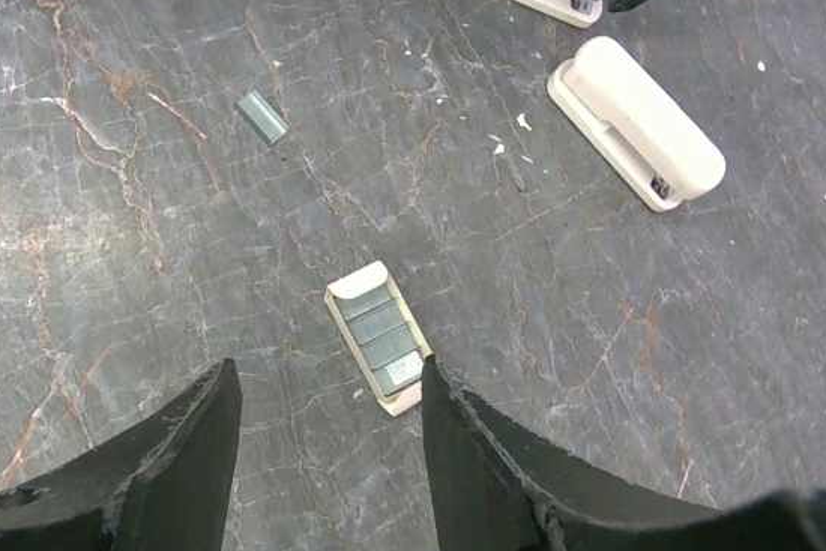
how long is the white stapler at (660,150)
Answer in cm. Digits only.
10.1
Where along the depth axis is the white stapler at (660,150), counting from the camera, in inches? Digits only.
13.6
